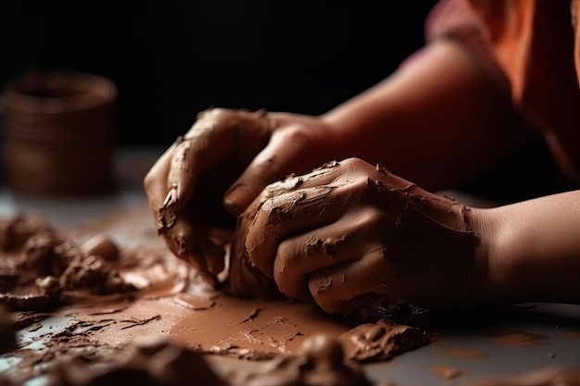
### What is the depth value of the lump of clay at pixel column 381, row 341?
~57.6 cm.

